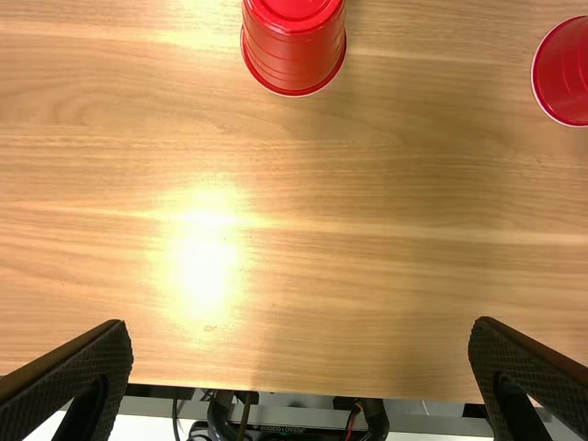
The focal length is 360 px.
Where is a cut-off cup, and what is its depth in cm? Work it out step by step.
Position in the image: (562, 73)
Edges: (559, 24), (559, 122)
Apparent span = 122 - 24 = 98 px
Actual span ≈ 8.6 cm
Distance = focal length * actual span / apparent span = 360 * 8.6 / 98 = 31.6 cm
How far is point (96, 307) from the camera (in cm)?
35.6
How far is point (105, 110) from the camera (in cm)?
32.8
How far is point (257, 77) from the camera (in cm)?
32.2
